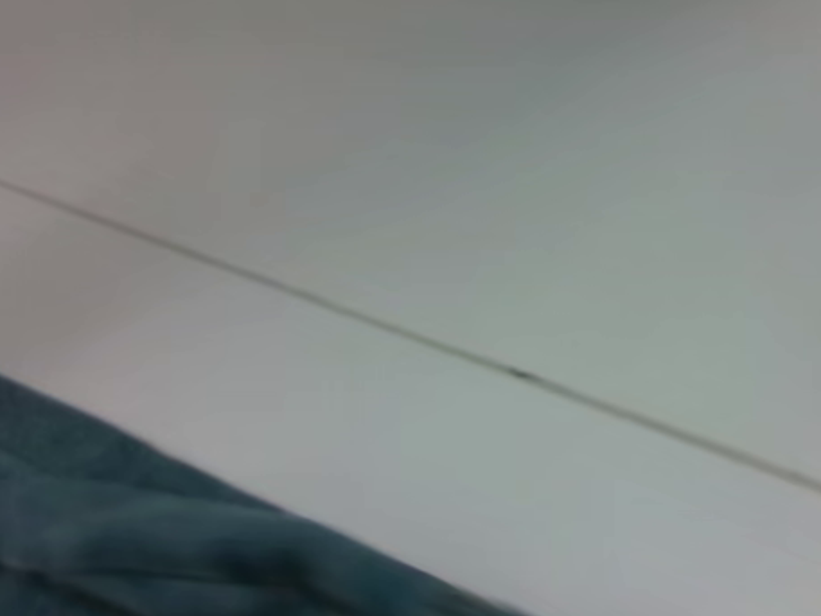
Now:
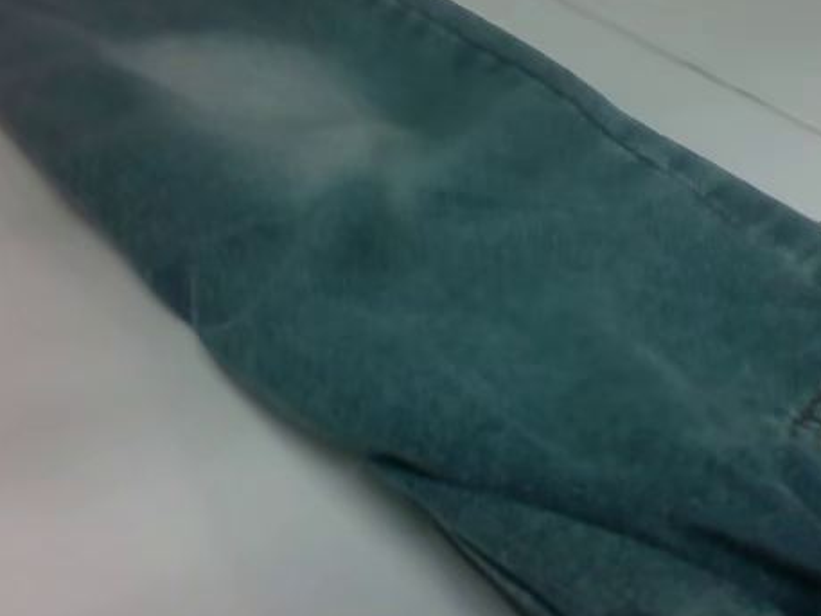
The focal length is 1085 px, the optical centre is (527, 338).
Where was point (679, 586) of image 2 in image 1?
out of view
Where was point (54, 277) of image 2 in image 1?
out of view
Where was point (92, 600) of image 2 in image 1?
out of view
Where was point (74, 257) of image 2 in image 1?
out of view
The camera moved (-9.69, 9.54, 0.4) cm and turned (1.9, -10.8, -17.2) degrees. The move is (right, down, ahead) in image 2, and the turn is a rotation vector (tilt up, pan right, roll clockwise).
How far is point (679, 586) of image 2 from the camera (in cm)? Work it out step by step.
In image 1: out of view, so can't triangulate
Estimated depth: about 25.0 cm
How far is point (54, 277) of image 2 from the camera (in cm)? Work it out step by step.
In image 1: out of view, so can't triangulate
Estimated depth: about 31.5 cm
